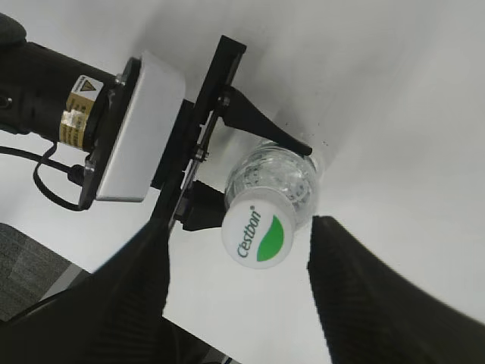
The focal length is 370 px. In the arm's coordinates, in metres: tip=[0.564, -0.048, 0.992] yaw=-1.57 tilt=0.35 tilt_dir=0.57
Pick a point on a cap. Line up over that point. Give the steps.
Cap: pixel (258, 234)
Going straight down, the gripper lands at: (256, 215)
Offset right in the picture ≈ 0.000 m
Offset up in the picture ≈ -0.008 m
Picture right, in the arm's axes = (cos(yaw), sin(yaw)) = (cos(-1.57), sin(-1.57)) = (0.001, -1.000)
Picture up, in the arm's axes = (-sin(yaw), cos(yaw)) = (1.000, 0.001)
Move = offset right · picture right + offset up · picture up = 0.000 · (0.001, -1.000) + (-0.008) · (1.000, 0.001) = (-0.008, 0.000) m
Target = tip + move = (0.564, -0.048) + (-0.008, 0.000) = (0.556, -0.048) m
Distance to move = √((-0.008)² + 0.000²) = 0.008 m
Already lined up (within 0.02 m)? 0.008 < 0.02, so yes
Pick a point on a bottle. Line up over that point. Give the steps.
Bottle: pixel (276, 178)
Going straight down, the gripper lands at: (256, 215)
Offset right in the picture ≈ 0.003 m
Offset up in the picture ≈ 0.006 m
Picture right, in the arm's axes = (cos(yaw), sin(yaw)) = (cos(-1.57), sin(-1.57)) = (0.001, -1.000)
Picture up, in the arm's axes = (-sin(yaw), cos(yaw)) = (1.000, 0.001)
Move = offset right · picture right + offset up · picture up = 0.003 · (0.001, -1.000) + 0.006 · (1.000, 0.001) = (0.006, -0.003) m
Target = tip + move = (0.564, -0.048) + (0.006, -0.003) = (0.570, -0.051) m
Distance to move = √(0.006² + (-0.003)²) = 0.007 m
Already lined up (within 0.02 m)? 0.007 < 0.02, so yes
